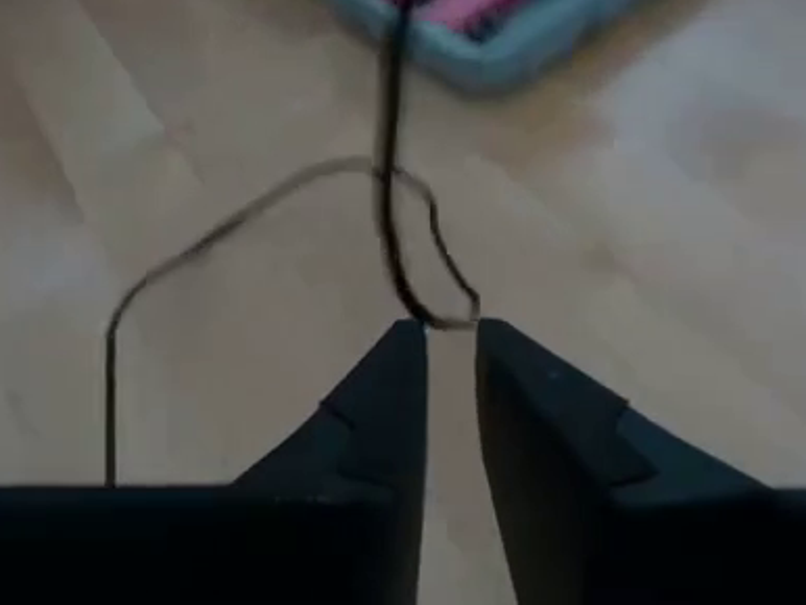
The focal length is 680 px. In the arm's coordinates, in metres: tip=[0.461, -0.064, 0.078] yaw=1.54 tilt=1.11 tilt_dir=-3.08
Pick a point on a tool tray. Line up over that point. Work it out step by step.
Tool tray: pixel (493, 55)
Spot straight below the gripper: (486, 512)
Gap right in the image ≈ 0.019 m
Gap up in the image ≈ 0.143 m
Image right, in the arm's axes = (cos(yaw), sin(yaw)) = (cos(1.54), sin(1.54)) = (0.031, 1.000)
Image up, in the arm's axes = (-sin(yaw), cos(yaw)) = (-1.000, 0.031)
Move = gap right × image right + gap up × image up = 0.019 × (0.031, 1.000) + 0.143 × (-1.000, 0.031) = (-0.142, 0.023) m
New position = tip + move = (0.461, -0.064) + (-0.142, 0.023) = (0.319, -0.041) m
Length of the move = √((-0.142)² + 0.023²) = 0.144 m
Lined up before moving (within 0.02 m)? 0.144 ≥ 0.02, so no
